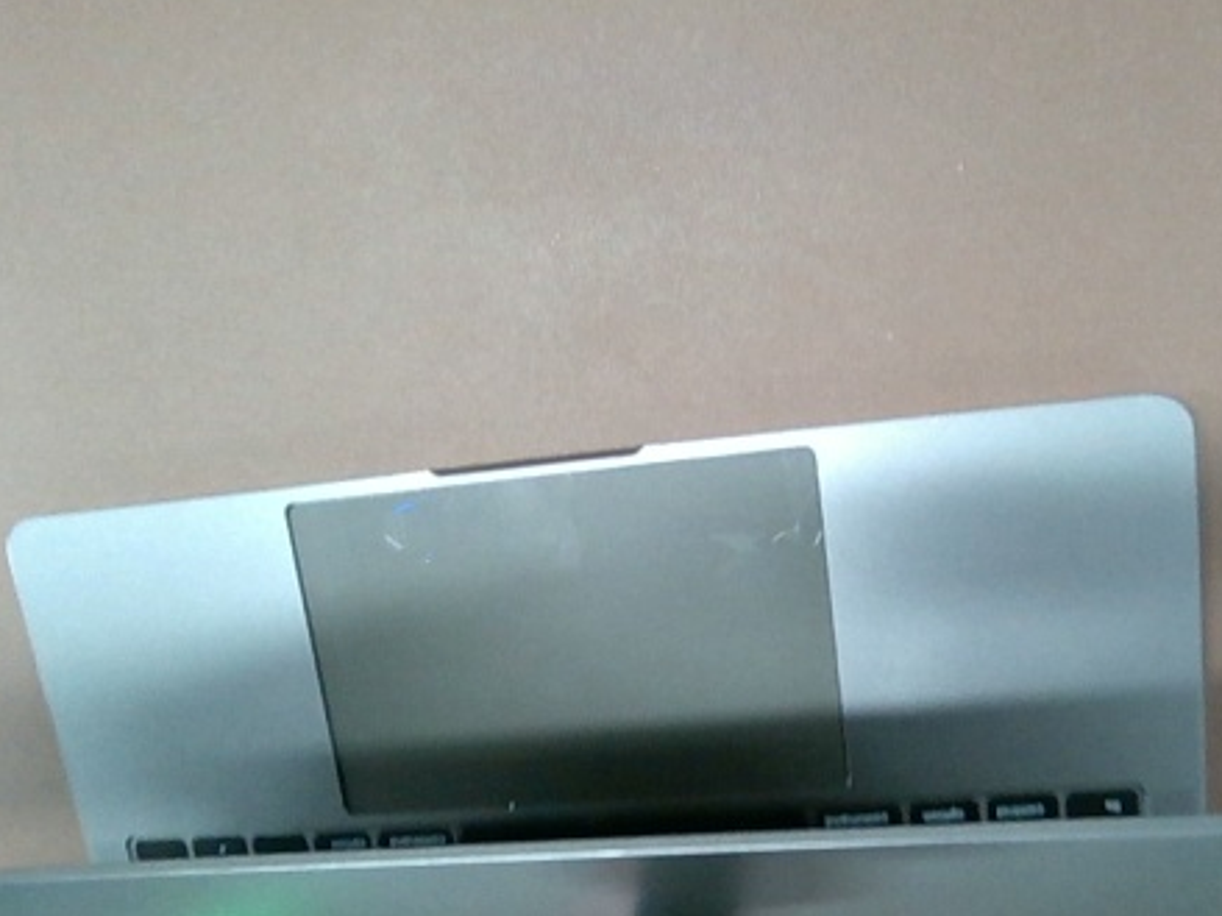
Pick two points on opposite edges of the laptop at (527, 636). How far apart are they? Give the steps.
Real span ≈ 30.3 cm
Opposite edges: (37, 661), (1199, 603)
Span in the image = sqrt((1199 - 37)^2 + (661 - 603)^2) = 1163 px
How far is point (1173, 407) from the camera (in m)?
0.239
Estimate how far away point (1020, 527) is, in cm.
24.8
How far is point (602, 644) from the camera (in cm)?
26.8
